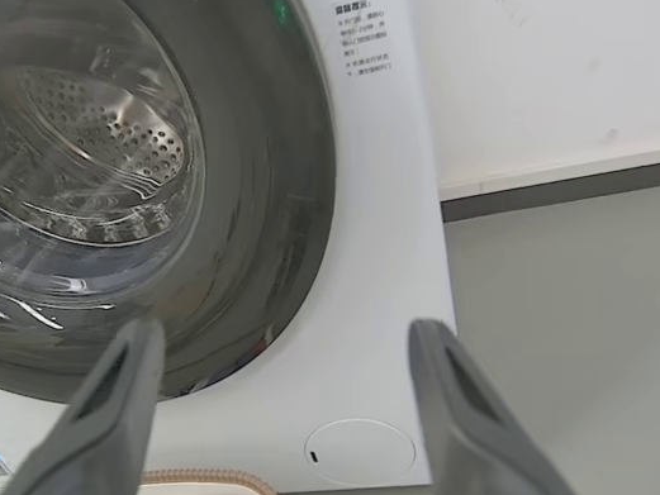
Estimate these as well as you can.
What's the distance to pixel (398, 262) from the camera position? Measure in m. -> Around 0.516 m.
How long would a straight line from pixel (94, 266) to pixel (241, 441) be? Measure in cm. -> Around 23.9 cm.
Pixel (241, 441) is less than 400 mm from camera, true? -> No.
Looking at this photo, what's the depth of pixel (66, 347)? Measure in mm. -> Around 550 mm.
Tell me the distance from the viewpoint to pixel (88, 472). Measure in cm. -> Around 7.8 cm.
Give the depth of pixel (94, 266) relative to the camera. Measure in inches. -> Around 22.8 in.
